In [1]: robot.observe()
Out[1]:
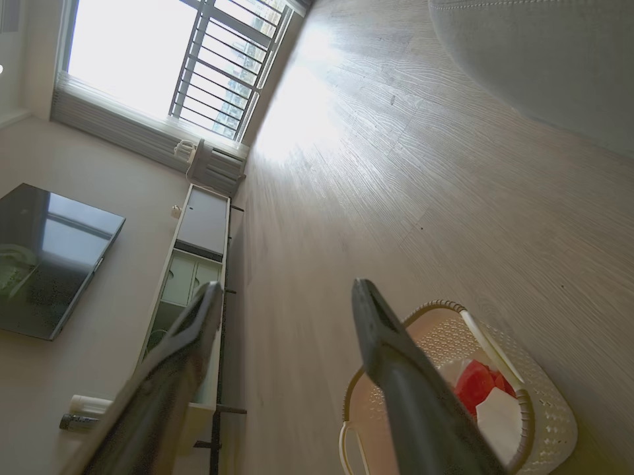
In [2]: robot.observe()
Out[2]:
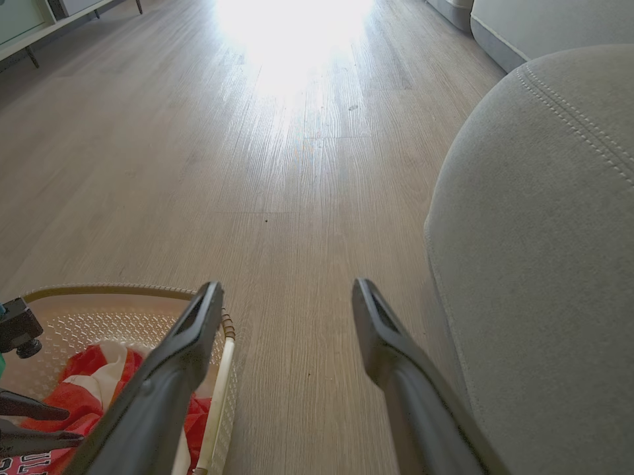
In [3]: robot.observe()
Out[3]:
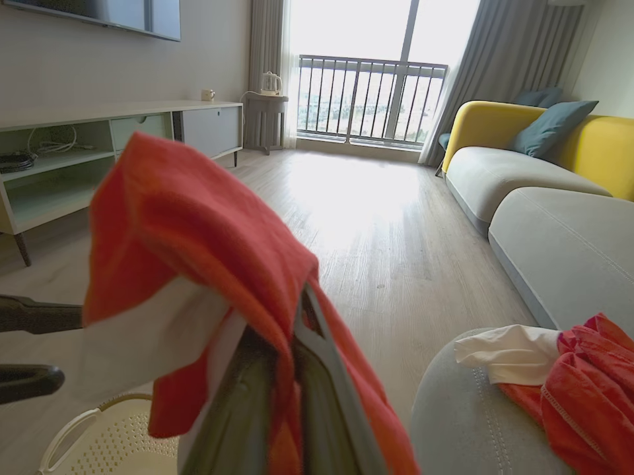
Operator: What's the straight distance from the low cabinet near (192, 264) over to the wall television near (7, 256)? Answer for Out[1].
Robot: About 1.11 m.
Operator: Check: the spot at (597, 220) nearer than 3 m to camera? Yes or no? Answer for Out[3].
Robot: Yes
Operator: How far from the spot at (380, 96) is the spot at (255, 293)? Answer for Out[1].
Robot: roughly 1.15 m
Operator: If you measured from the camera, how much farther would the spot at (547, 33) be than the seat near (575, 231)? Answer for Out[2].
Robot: 0.64 m farther.
